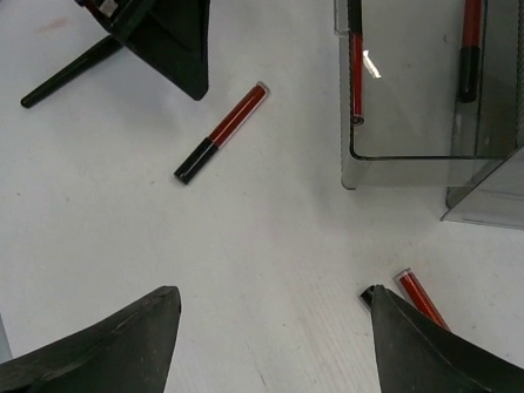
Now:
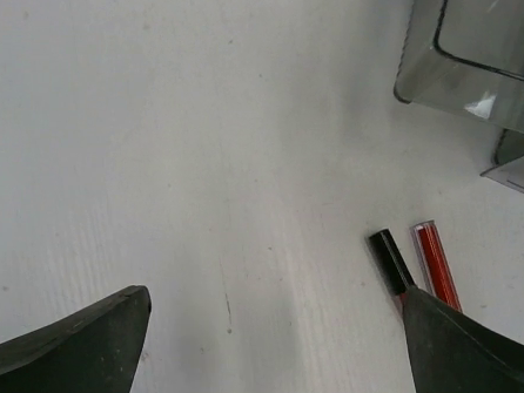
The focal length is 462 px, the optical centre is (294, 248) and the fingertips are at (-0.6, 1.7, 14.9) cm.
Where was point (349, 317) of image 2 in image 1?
[362, 364]
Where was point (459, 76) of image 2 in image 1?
[386, 166]
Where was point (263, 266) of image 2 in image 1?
[282, 340]
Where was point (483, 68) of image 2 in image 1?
[400, 158]
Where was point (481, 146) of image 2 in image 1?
[435, 198]
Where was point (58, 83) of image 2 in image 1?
[98, 241]
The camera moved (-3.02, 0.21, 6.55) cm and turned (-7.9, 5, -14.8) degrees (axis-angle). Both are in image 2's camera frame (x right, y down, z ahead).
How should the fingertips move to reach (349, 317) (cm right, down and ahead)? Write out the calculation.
Same point in image 1: (362, 364)
Lens distortion: small
Corrected for the turn = (362, 364) rotated by (7.9, -5, 14.8) degrees = (298, 306)
Parallax in x = 298 - 349 = -51 px
Pixels from centre = 298 - 294 = 4 px
Depth = (focal length * move right - pixels from centre * move ahead) / parallax = (462 * (-3.02) - 4 * 6.55) / (-51) = (-1395.24 - 26.2) / (-51) = -1421.44 / (-51) = 27.9 cm
Right of the camera = (x - centre x) * depth / focal length = (349 - 294) * 27.9 / 462 = 3.3 cm
Down from the camera = (y - centre y) * depth / focal length = (317 - 248) * 27.9 / 462 = 4.2 cm
From the fingertips = (right, down, depth) - fingertips = (3.3, 4.2, 27.9) - (-0.6, 1.7, 14.9) = (3.9, 2.5, 13.0) cm
Between the fingers? no
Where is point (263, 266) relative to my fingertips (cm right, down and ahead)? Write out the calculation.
Same point in image 1: (282, 340)
Lens distortion: small
Corrected for the turn = (282, 340) rotated by (7.9, -5, 14.8) degrees = (228, 265)
Parallax in x = 228 - 263 = -35 px
Pixels from centre = 228 - 294 = -66 px
Depth = (focal length * move right - pixels from centre * move ahead) / parallax = (462 * (-3.02) - (-66) * 6.55) / (-35) = (-1395.24 - (-432.3)) / (-35) = -962.94 / (-35) = 27.5 cm
Right of the camera = (x - centre x) * depth / focal length = (263 - 294) * 27.5 / 462 = -1.8 cm
Down from the camera = (y - centre y) * depth / focal length = (266 - 248) * 27.5 / 462 = 1.1 cm
From the fingertips = (right, down, depth) - fingertips = (-1.8, 1.1, 27.5) - (-0.6, 1.7, 14.9) = (-1.2, -0.6, 12.6) cm
Between the fingers? no
